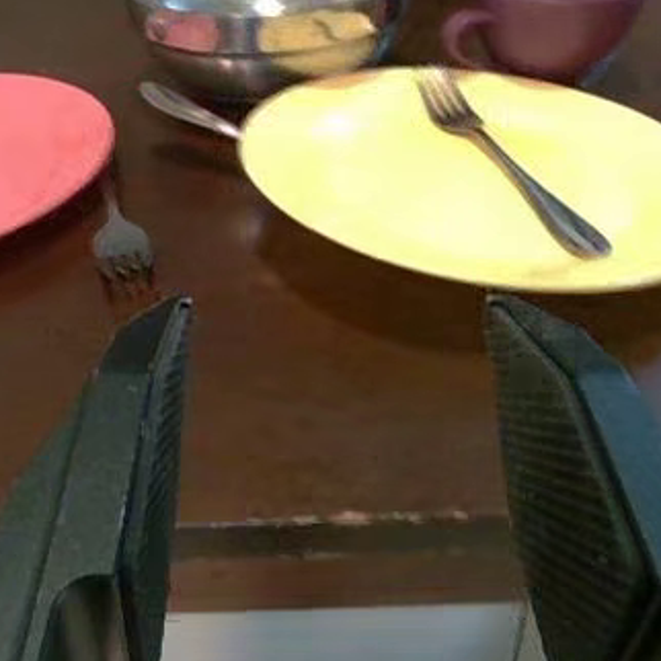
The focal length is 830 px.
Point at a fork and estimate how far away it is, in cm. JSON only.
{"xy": [120, 245], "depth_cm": 36.7}
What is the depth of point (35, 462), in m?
0.077
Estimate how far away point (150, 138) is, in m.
0.463
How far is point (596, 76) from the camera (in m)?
0.485
